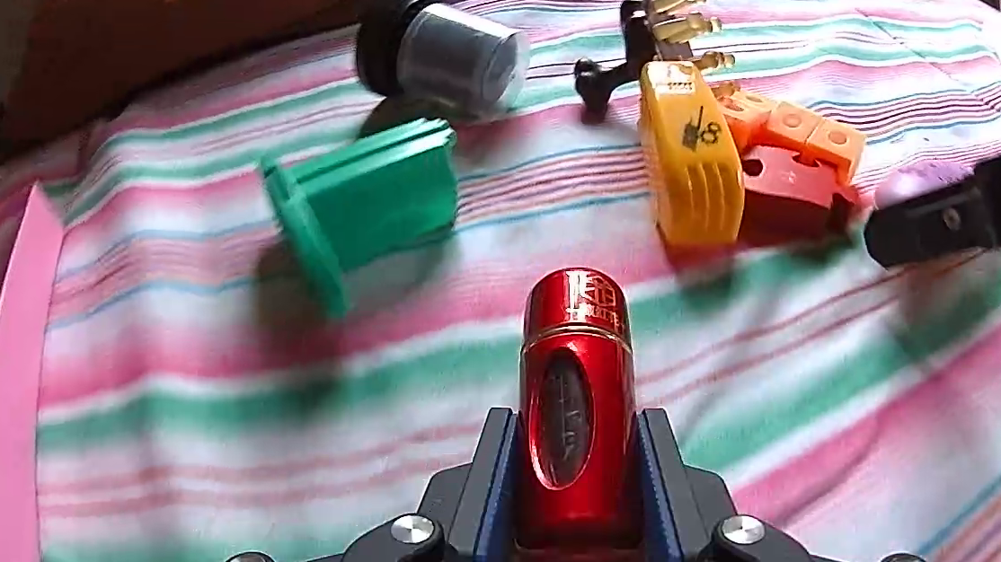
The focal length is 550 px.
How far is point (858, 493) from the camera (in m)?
0.114
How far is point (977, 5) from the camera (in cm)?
44.2
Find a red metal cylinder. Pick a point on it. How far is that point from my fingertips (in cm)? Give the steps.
Where the fingertips would meet: at (575, 420), depth ≈ 13.1 cm
Red metal cylinder: at (580, 503), depth ≈ 9.3 cm
Ahead = object depth - fingertip depth = 9.3 - 13.1 = -3.8 cm
Right of the fingertips ≈ 0.1 cm
Down from the fingertips ≈ 0.6 cm
Total distance = √(ahead² + right² + down²) = √((-3.8)² + 0.1² + 0.6²) = 3.8 cm
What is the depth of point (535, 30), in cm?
29.6
